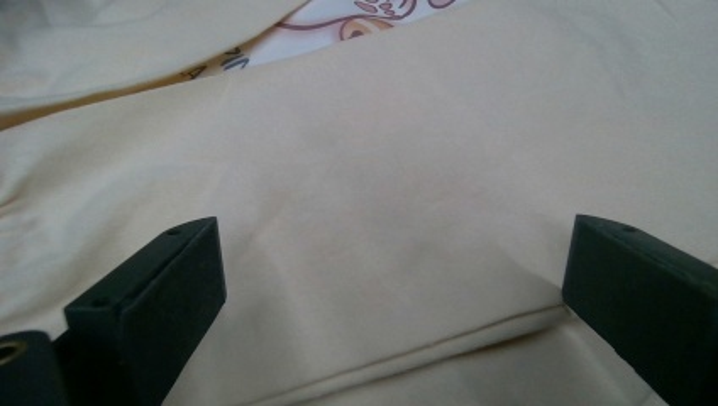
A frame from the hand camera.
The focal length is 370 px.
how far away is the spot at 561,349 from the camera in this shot The camera sees the spot at 561,349 at a depth of 3.5 inches.
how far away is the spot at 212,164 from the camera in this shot The camera sees the spot at 212,164 at a depth of 4.8 inches.
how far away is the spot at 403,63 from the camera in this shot The camera sees the spot at 403,63 at a depth of 5.9 inches.
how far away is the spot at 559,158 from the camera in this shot The camera sees the spot at 559,158 at a depth of 5.1 inches.
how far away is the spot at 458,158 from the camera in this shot The camera sees the spot at 458,158 at a depth of 5.2 inches.
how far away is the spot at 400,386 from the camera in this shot The camera sees the spot at 400,386 at a depth of 3.9 inches.
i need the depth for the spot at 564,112 In this image, the depth of the spot at 564,112 is roughly 5.5 inches.
